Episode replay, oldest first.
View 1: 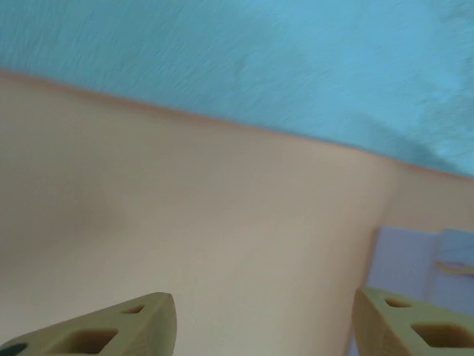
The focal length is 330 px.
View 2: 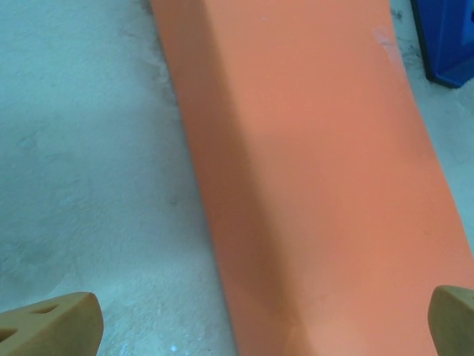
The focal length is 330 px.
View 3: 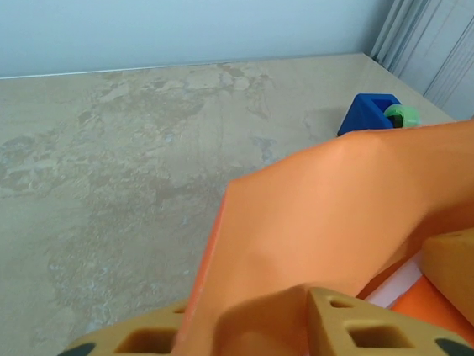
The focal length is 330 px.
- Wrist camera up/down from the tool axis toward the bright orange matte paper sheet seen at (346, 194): Up
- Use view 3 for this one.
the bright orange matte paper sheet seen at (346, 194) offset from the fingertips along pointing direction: 16 millimeters
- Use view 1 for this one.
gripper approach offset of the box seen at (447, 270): 40 millimeters
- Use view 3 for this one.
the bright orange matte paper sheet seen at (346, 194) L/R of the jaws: Right
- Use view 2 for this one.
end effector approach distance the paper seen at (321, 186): 79 millimeters
